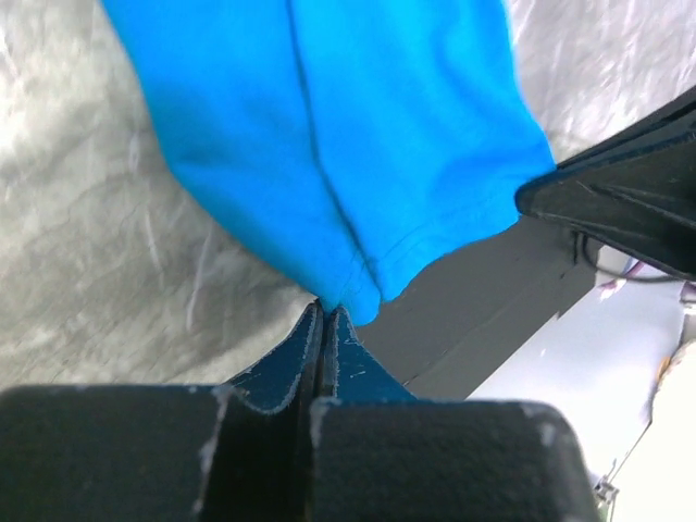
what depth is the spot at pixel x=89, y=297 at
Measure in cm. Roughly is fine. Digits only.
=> 14
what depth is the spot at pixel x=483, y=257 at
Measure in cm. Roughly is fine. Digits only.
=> 27
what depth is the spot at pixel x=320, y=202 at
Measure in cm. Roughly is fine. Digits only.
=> 18
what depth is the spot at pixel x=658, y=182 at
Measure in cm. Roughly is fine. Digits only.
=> 16
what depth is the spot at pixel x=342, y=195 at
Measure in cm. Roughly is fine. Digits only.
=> 18
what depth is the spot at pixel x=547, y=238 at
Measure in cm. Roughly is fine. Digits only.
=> 31
